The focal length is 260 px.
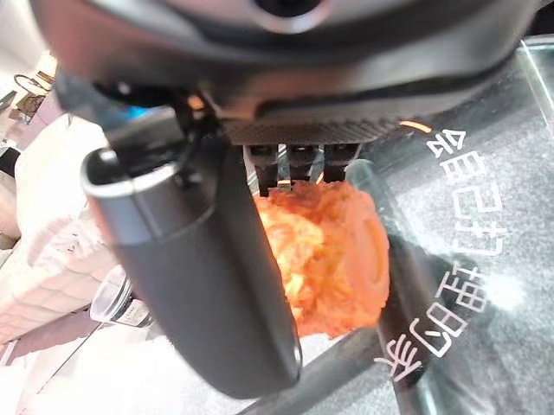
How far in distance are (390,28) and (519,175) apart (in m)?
0.160

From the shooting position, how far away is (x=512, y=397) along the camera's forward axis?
11.1cm

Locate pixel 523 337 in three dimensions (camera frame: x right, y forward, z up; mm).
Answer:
(112, 117, -55)

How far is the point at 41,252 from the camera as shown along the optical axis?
734 millimetres

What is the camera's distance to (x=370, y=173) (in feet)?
0.694

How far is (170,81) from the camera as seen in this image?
45 millimetres

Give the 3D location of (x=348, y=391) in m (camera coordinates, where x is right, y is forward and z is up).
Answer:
(0.043, 0.155, -0.104)

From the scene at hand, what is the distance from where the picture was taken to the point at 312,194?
130 millimetres

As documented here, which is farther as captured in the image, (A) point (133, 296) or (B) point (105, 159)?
(A) point (133, 296)

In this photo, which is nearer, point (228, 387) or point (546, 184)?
point (228, 387)

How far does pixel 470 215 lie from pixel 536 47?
0.130 m

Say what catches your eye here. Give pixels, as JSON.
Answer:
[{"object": "orange fruit", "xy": [333, 254]}]

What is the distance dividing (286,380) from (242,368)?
1.5 centimetres

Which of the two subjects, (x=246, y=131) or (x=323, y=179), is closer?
(x=246, y=131)

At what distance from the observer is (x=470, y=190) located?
0.517 ft

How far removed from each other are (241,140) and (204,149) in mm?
26

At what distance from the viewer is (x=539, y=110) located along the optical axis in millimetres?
152

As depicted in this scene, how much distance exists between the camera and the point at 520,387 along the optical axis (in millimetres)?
110
